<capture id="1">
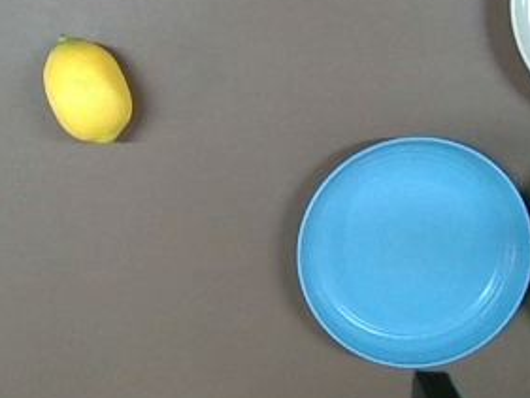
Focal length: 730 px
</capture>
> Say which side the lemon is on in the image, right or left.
Left.
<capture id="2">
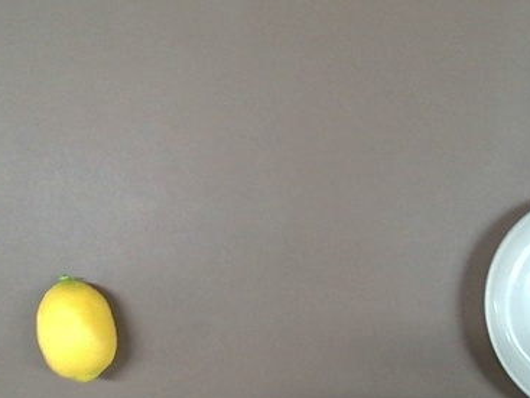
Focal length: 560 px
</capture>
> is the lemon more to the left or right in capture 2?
Left.
